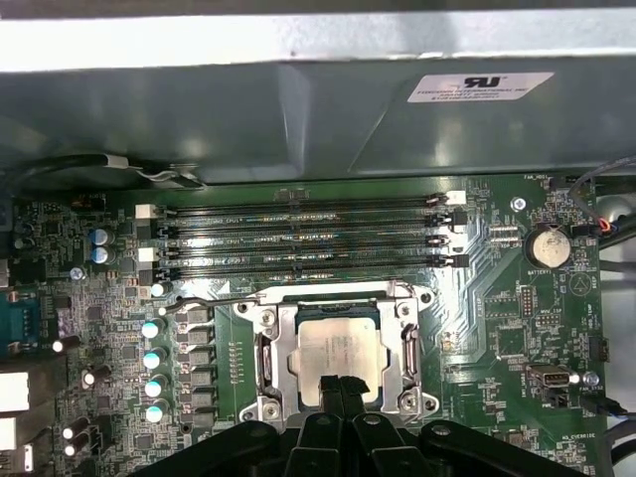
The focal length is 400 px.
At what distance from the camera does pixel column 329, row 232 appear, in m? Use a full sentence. Seen from the camera, pixel column 329, row 232 lies at a depth of 0.202 meters.
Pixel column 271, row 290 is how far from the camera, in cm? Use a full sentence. Along the camera's viewing axis, pixel column 271, row 290 is 20.0 centimeters out.
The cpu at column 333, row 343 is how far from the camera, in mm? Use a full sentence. The distance between the lens and the cpu at column 333, row 343 is 195 millimeters.
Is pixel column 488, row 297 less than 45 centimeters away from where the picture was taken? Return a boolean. True
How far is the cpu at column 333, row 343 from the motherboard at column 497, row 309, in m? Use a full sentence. Measured in 3D, the distance from the cpu at column 333, row 343 to the motherboard at column 497, row 309 is 0.089 meters.
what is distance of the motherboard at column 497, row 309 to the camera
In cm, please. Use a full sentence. The distance between the lens and the motherboard at column 497, row 309 is 20.7 centimeters.
